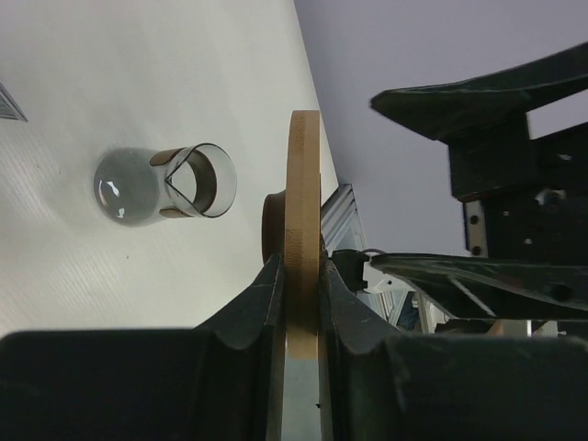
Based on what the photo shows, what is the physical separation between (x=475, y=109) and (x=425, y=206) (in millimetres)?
713

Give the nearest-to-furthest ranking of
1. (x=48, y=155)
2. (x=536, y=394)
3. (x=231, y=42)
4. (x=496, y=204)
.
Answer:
1. (x=536, y=394)
2. (x=496, y=204)
3. (x=48, y=155)
4. (x=231, y=42)

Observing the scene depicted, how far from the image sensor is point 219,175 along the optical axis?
357mm

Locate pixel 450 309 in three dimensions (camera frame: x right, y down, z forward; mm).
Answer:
(85, 49, 199)

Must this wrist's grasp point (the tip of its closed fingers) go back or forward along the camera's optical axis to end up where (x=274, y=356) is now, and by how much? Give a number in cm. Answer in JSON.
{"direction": "back", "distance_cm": 6.6}

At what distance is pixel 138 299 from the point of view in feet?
1.37

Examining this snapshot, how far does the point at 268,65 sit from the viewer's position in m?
0.64

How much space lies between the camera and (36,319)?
1.076ft

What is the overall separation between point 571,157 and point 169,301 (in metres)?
0.43

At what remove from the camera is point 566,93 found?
18.0cm

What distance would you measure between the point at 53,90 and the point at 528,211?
1.350 feet

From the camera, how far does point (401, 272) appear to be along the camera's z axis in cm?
17.1

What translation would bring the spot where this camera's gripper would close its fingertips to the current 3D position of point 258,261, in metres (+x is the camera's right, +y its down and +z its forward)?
(-0.069, 0.049, 0.463)

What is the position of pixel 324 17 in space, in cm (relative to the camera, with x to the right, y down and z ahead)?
(5.5, -42.9, 75.3)

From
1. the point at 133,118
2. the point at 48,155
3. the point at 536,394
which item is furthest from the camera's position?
the point at 133,118

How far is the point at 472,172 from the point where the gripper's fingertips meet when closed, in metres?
0.14

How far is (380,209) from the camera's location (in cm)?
93.7

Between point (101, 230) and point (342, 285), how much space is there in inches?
13.85

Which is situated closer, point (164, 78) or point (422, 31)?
point (164, 78)

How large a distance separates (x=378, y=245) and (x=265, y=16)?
2.086 feet

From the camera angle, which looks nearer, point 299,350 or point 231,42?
point 299,350

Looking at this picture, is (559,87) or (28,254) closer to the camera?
(559,87)

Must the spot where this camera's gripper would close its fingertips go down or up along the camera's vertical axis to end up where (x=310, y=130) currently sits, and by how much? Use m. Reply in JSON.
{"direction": "up", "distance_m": 0.054}

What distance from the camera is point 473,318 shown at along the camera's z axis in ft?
0.65

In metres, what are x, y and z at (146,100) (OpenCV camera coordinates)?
(-0.183, -0.145, 0.428)

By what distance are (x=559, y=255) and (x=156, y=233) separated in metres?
0.40

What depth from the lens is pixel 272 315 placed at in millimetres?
87
